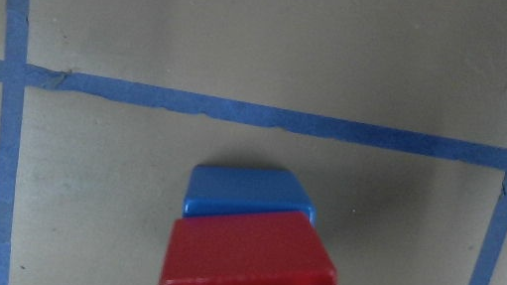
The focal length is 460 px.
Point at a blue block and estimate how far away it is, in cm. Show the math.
Pixel: (220, 191)
Edges: (187, 191), (308, 197)
Size in pixels = √((308 − 187)² + (197 − 191)²) = 121 px
Real size ≈ 4.8 cm
Depth = focal length × real size ÷ size in pixels = 460 × 4.8 ÷ 121 = 18.2 cm
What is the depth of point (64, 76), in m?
0.207
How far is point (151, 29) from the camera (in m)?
0.201
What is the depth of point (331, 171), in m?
0.217
